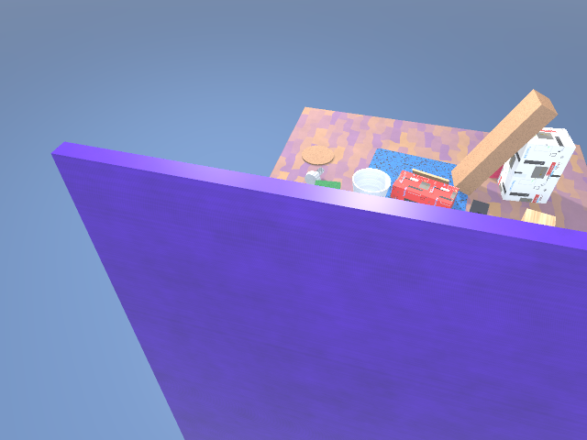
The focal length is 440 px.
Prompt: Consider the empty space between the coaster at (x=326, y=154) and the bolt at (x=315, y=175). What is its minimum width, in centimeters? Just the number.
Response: 4

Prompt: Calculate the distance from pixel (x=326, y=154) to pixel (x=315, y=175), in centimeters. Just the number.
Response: 14

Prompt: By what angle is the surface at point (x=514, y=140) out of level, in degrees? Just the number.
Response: 90

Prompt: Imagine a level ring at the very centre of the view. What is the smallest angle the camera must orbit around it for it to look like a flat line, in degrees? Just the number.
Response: 44

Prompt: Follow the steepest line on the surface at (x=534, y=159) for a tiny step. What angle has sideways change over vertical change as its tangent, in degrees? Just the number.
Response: 0

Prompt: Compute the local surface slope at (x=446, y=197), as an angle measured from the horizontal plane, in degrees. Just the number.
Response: 1

